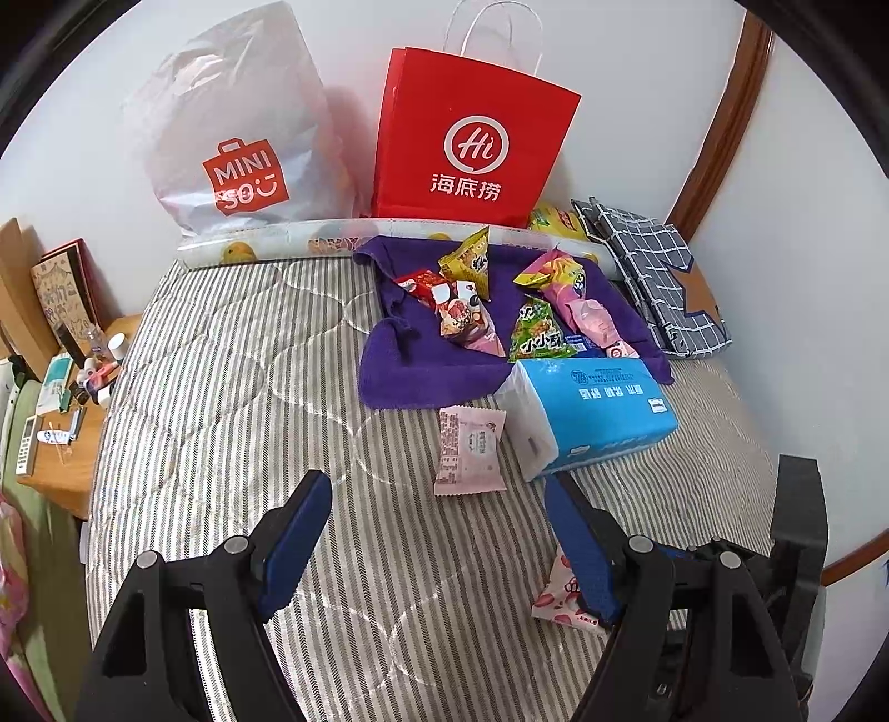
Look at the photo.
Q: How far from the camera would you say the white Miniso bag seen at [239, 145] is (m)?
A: Approx. 0.249 m.
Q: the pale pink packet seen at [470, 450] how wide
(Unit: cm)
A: Approx. 4.4 cm.
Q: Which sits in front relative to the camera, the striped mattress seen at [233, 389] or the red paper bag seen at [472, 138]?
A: The striped mattress.
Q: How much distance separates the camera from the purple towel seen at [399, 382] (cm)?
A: Approx. 26.7 cm.
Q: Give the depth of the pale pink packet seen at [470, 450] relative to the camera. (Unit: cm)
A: Approx. 25.4 cm.
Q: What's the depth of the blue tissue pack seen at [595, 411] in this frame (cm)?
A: Approx. 24.7 cm.
